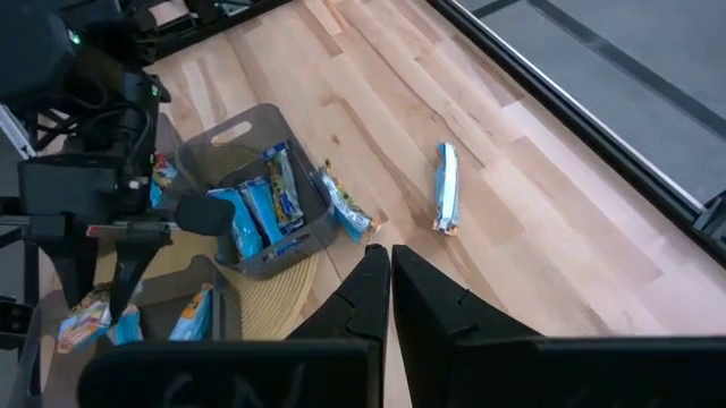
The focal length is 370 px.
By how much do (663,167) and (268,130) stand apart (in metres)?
1.501

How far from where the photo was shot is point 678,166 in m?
1.344

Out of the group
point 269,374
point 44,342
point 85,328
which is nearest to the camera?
point 269,374

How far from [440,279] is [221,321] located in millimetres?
384

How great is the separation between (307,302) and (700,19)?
7.483ft

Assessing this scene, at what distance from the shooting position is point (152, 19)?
12.82 inches

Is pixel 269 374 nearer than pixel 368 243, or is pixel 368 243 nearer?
pixel 269 374

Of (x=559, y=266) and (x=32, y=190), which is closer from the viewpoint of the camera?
(x=32, y=190)

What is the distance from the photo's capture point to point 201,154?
485mm

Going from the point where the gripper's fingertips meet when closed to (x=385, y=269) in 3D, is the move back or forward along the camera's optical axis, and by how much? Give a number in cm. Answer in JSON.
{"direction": "back", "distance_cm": 2.3}

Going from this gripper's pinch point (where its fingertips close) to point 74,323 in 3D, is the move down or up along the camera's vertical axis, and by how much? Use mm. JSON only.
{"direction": "down", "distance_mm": 65}

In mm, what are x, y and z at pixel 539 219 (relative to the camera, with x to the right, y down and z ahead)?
(211, 21, 435)

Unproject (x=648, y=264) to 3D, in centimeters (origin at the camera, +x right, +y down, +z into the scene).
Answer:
(30.7, 6.7, 39.0)

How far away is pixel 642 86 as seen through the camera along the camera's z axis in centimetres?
155.3

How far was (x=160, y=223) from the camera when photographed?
0.958 ft

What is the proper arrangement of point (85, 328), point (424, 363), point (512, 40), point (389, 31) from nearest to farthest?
point (424, 363), point (85, 328), point (389, 31), point (512, 40)

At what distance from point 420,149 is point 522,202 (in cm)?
14.9

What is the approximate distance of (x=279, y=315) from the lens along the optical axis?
0.422 metres

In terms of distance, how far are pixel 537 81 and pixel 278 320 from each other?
0.472 meters

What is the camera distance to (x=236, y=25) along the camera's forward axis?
2.355 feet

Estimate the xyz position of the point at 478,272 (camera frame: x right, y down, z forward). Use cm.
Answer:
(13.2, 8.0, 41.6)

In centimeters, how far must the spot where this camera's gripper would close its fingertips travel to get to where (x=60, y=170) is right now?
25.8

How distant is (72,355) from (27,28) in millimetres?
366

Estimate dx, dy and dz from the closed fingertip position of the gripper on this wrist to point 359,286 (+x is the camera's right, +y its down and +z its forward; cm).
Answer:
(-1.1, -0.1, -3.2)

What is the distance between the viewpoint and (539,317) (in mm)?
383

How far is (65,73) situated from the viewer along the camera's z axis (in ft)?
0.759

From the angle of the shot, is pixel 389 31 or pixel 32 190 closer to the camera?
pixel 32 190
